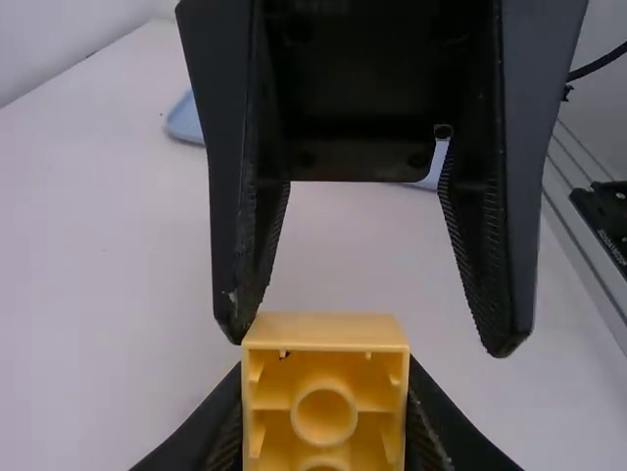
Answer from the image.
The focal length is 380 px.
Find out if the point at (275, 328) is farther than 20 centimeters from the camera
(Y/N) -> N
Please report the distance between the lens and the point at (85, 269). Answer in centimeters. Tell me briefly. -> From the viewpoint of this photo, the point at (85, 269) is 29.9 centimeters away.
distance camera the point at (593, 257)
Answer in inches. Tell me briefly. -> Looking through the camera, the point at (593, 257) is about 15.8 inches away.
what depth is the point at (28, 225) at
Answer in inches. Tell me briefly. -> The range from the camera to the point at (28, 225) is 12.7 inches.
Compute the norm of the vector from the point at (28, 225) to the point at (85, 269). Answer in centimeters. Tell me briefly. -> A string stretched from the point at (28, 225) to the point at (85, 269) would measure 7.6 centimeters.
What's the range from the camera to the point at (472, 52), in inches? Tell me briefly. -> Measured from the camera, the point at (472, 52) is 3.7 inches away.
